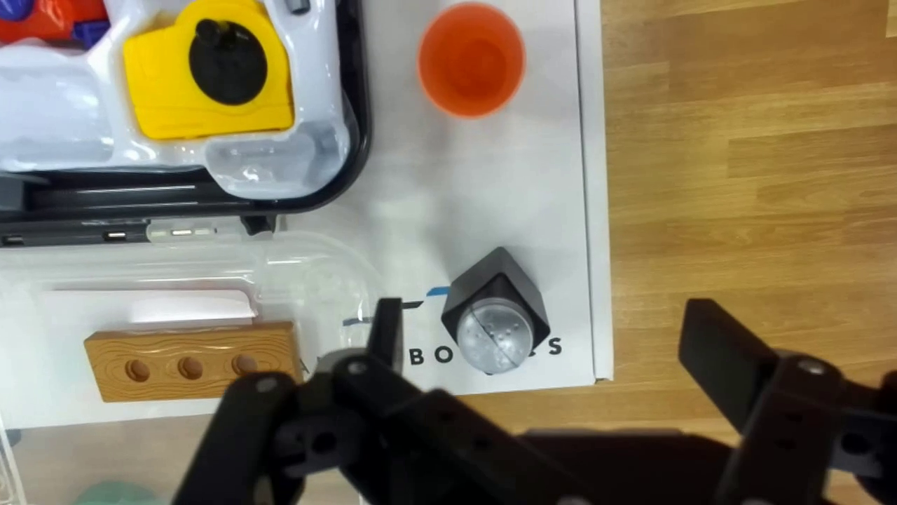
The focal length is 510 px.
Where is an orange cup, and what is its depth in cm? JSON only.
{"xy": [471, 60], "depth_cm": 22.8}
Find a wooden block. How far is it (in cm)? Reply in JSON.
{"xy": [193, 362], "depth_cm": 27.5}
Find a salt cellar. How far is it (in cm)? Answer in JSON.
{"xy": [495, 315], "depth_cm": 20.0}
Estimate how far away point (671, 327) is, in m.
0.379
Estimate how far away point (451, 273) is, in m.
0.264
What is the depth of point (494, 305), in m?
0.200
